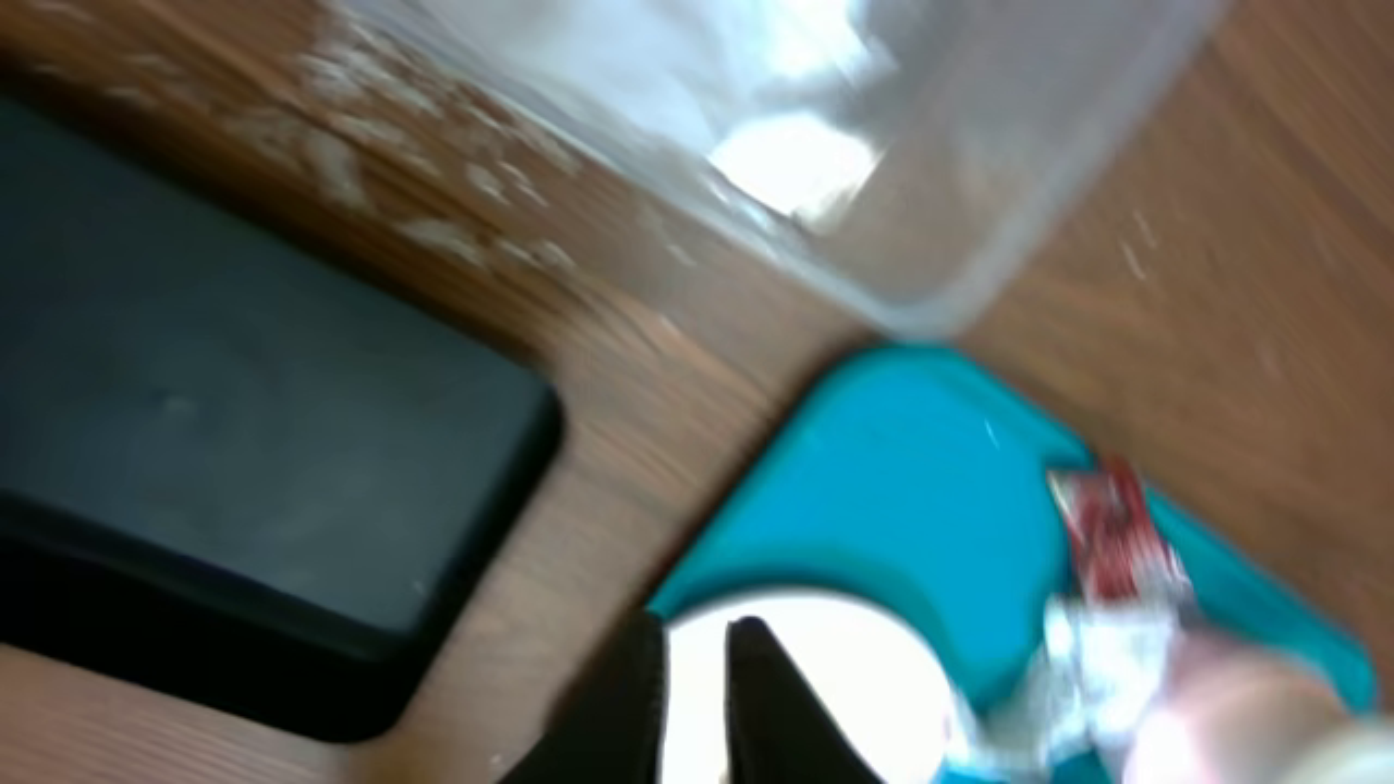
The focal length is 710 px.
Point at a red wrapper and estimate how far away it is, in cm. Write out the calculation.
Location: (1129, 567)
Edge pixels: (1072, 547), (1154, 524)
Size in the image = √((1154 - 1072)² + (547 - 524)²) = 85 px
Physical size ≈ 3.7 cm
Distance from the camera = focal length × physical size / size in the image = 710 × 3.7 / 85 = 30.9 cm
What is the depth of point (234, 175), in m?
0.243
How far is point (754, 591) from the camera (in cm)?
33.4
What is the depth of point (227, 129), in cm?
23.8
